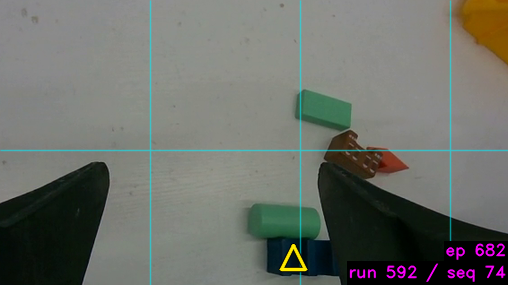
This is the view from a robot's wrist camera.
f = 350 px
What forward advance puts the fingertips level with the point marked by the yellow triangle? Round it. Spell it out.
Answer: Four centimetres.
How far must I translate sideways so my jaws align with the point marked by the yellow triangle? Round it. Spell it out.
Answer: Six centimetres right.
